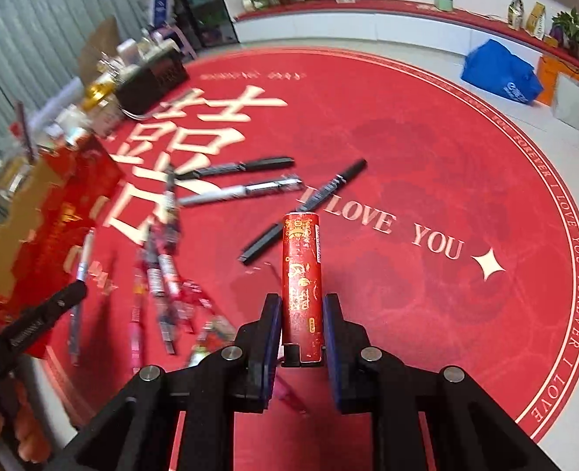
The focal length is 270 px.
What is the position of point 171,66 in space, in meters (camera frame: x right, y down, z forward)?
(-0.252, -0.351, 0.446)

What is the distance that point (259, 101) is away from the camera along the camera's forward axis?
1.161 ft

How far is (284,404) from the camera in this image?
0.497ft

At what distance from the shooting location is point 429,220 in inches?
7.71

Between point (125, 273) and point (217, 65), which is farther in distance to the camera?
point (217, 65)

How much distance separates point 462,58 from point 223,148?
152.7 cm

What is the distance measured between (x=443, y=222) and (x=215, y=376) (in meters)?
0.198

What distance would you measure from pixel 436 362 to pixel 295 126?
276 millimetres

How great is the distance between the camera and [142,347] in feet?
0.639

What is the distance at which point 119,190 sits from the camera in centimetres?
32.8

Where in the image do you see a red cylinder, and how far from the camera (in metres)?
(301, 275), 0.124 metres

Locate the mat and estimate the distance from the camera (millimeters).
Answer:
[431,161], 227 millimeters

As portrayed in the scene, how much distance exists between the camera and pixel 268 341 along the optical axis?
82 millimetres

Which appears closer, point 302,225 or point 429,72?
point 302,225

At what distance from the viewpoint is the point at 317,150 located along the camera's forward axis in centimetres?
26.7

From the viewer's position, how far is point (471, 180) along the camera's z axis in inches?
8.06

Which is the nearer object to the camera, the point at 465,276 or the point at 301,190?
the point at 465,276

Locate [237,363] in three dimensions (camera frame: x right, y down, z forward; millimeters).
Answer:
(-15, 37, 71)

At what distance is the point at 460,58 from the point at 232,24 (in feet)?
5.454
